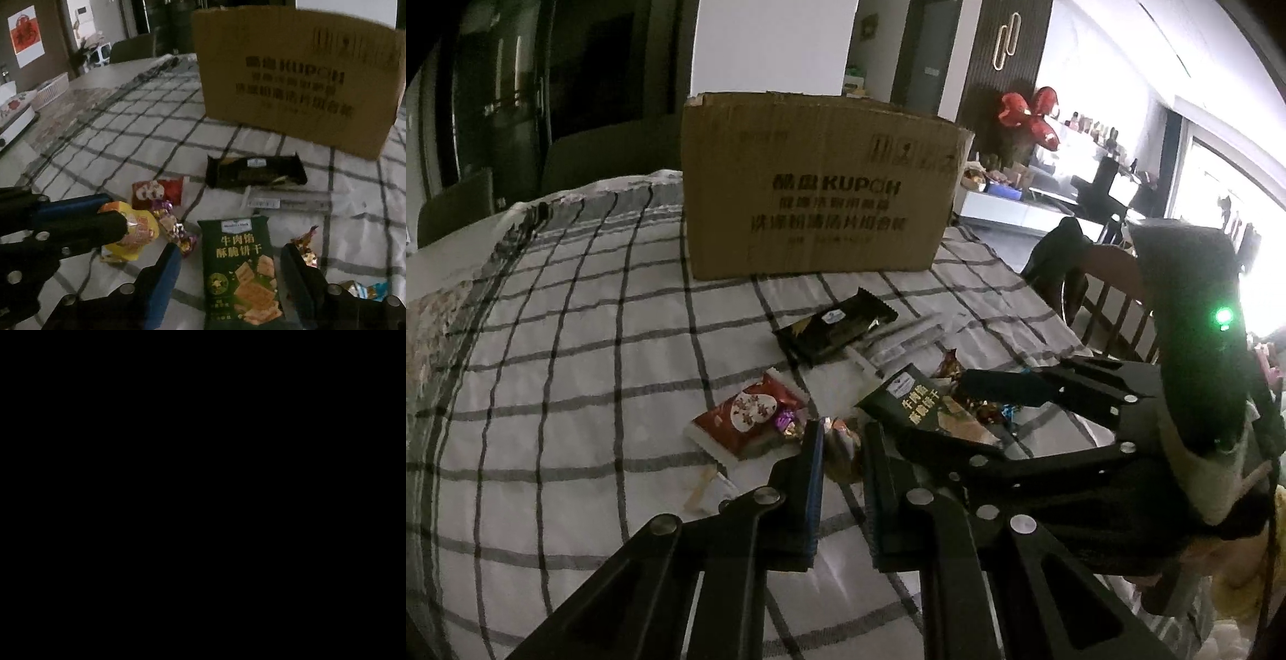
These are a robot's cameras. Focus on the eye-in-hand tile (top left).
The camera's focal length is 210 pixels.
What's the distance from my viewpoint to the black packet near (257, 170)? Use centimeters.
19.4 cm

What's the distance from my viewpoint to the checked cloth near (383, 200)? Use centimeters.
14.8 cm

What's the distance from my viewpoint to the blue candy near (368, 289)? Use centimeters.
9.4 cm

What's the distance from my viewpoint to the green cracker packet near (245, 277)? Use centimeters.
11.7 cm

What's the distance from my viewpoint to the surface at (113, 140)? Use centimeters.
30.8 cm

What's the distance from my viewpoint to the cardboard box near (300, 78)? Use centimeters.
18.4 cm

